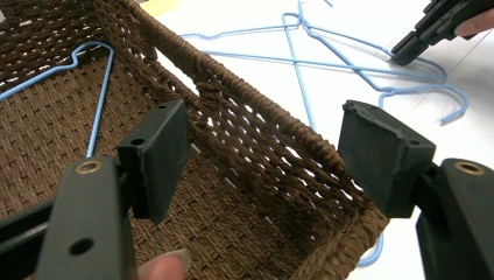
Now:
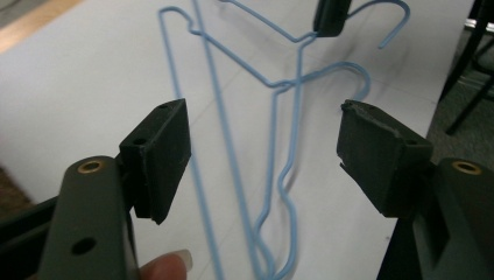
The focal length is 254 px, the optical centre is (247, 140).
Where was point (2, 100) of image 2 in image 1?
hidden
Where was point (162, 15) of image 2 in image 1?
[284, 17]
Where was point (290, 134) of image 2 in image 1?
hidden
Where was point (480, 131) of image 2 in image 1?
out of view
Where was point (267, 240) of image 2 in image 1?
hidden
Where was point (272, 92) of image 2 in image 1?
[379, 94]
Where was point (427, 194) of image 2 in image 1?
on the gripper
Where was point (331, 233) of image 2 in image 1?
hidden
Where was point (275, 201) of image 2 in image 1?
hidden
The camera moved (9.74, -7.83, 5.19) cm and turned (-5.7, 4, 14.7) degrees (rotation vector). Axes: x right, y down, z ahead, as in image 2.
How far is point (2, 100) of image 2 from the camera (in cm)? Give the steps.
Match in image 1: hidden, so can't triangulate
Depth ≈ 29.2 cm
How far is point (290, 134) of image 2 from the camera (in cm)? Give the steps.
Match in image 1: hidden, so can't triangulate
Depth ≈ 24.6 cm
